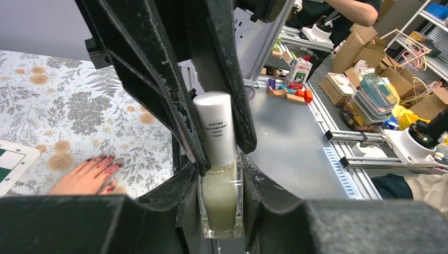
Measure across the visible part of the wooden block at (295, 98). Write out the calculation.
Physical size ≈ 7.9 cm
Edges: (286, 96), (305, 101)
Apparent size = √((305 − 286)² + (101 − 96)²) = 20 px
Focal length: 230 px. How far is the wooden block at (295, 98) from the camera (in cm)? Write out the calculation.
Distance = focal length × physical size ÷ apparent size = 230 × 7.9 ÷ 20 = 90.8 cm
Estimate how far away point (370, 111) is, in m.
2.22
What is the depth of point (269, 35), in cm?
77.2
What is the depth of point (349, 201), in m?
0.03
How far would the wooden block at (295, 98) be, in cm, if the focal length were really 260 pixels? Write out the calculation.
Distance = focal length × physical size ÷ apparent size = 260 × 7.9 ÷ 20 = 102.7 cm
